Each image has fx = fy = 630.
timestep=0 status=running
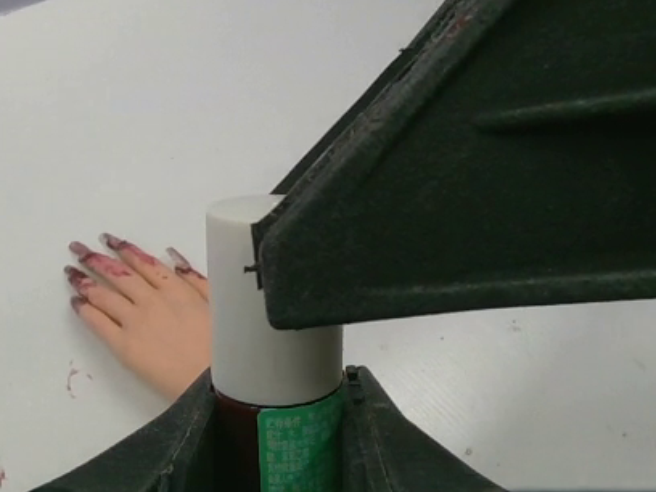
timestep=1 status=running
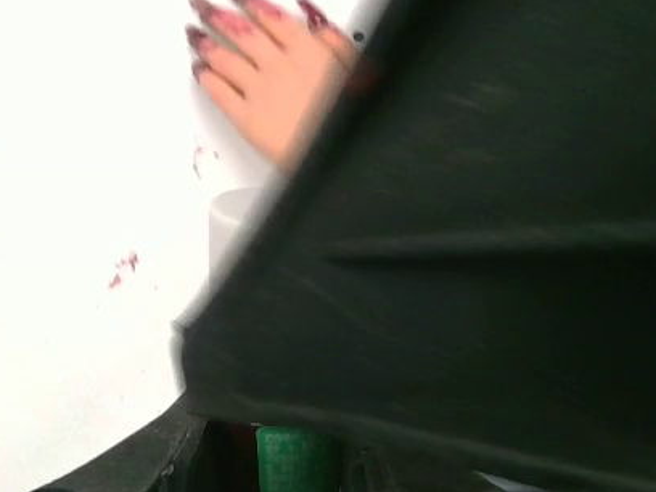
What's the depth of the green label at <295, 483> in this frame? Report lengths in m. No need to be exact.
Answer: 0.11
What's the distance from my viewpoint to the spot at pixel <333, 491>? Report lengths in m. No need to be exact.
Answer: 0.12
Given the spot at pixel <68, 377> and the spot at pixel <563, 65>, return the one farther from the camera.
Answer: spot at pixel <68, 377>
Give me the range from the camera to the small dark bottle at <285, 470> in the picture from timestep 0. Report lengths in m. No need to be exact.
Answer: 0.11
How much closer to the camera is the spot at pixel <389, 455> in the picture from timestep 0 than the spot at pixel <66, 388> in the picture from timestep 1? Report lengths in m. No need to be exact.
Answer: 0.27
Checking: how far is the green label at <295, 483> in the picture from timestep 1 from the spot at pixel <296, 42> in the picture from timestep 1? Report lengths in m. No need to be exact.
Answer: 0.29
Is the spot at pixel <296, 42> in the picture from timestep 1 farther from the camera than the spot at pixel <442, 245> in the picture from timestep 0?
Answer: yes
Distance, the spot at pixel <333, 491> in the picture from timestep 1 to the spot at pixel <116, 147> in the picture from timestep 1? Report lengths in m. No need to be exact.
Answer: 0.33
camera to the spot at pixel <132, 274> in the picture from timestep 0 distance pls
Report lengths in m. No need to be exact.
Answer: 0.43
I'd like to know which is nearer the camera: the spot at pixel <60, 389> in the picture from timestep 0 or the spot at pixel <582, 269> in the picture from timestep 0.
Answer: spot at pixel <582, 269> in the picture from timestep 0
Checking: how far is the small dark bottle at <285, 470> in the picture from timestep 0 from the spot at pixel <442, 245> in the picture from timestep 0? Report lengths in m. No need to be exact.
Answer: 0.05
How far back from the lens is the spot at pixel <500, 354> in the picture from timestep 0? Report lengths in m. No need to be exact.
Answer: 0.46
